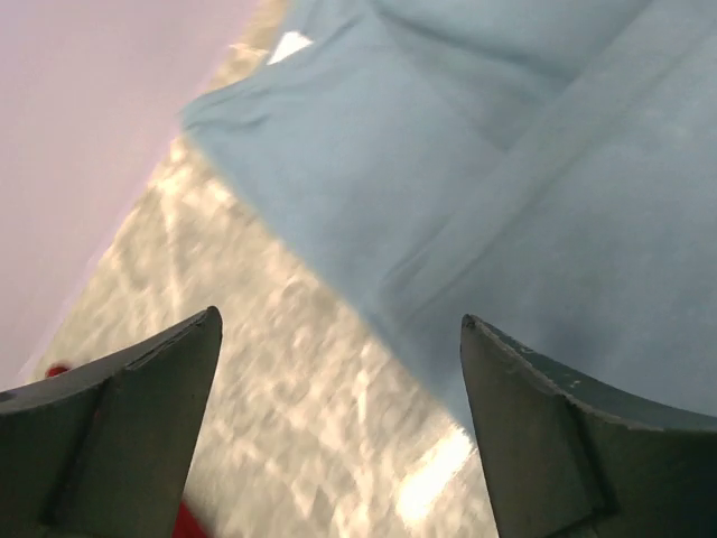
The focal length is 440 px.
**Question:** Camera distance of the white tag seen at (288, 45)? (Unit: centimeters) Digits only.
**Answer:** 29.4

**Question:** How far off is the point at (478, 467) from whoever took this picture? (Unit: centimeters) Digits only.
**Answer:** 20.4

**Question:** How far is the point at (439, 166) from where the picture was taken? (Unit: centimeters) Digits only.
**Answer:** 23.6

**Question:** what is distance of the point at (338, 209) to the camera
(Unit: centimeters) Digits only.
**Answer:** 26.0

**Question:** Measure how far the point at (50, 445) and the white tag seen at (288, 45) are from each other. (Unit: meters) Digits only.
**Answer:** 0.289

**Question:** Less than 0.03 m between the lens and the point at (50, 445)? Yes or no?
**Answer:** No.

